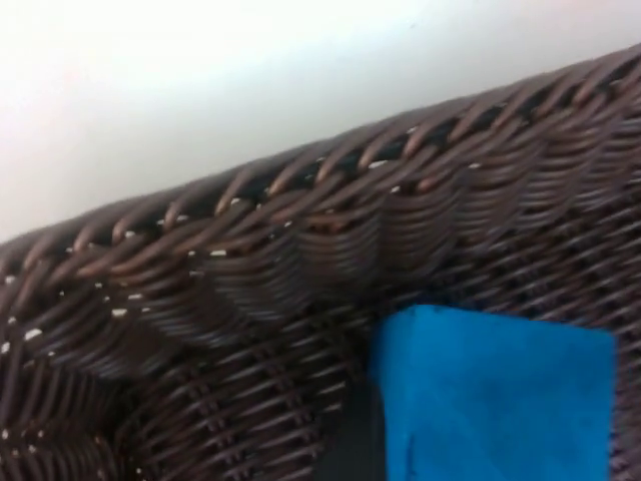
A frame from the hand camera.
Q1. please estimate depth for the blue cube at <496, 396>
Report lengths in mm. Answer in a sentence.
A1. Looking through the camera, the blue cube at <496, 396> is about 140 millimetres away.

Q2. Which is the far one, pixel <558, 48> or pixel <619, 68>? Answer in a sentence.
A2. Of pixel <558, 48> and pixel <619, 68>, the one with the larger depth is pixel <558, 48>.

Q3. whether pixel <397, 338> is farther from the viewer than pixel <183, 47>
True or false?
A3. false

